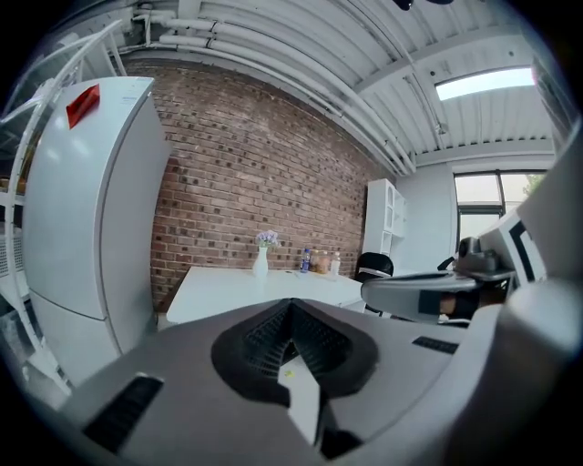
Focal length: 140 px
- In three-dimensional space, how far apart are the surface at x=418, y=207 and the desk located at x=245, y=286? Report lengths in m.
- 2.89 m.
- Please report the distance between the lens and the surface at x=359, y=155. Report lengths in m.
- 1.67 m.
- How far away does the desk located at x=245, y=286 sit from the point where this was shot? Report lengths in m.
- 0.70 m.
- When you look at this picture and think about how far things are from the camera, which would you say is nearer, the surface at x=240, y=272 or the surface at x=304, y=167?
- The surface at x=240, y=272.
